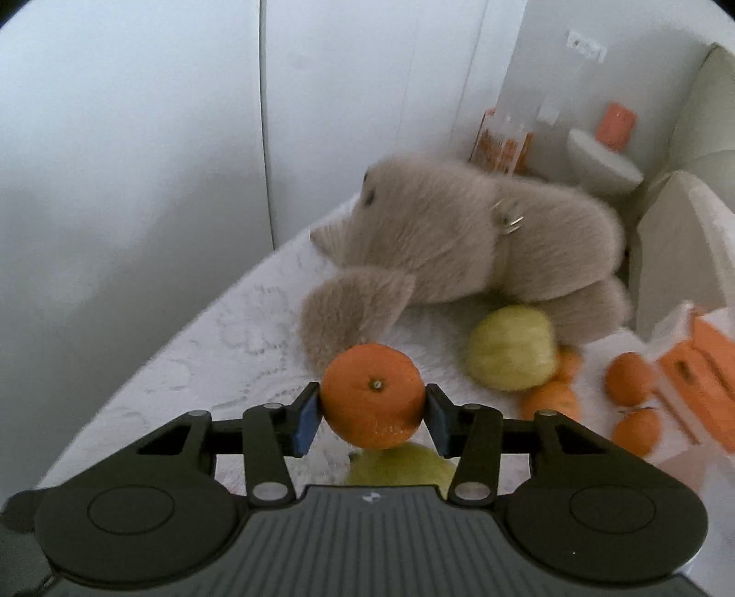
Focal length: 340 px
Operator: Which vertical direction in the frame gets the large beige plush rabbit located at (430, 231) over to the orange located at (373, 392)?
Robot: down
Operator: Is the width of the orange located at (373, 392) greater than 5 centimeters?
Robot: no
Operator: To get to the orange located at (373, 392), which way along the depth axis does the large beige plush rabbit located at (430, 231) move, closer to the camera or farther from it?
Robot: closer
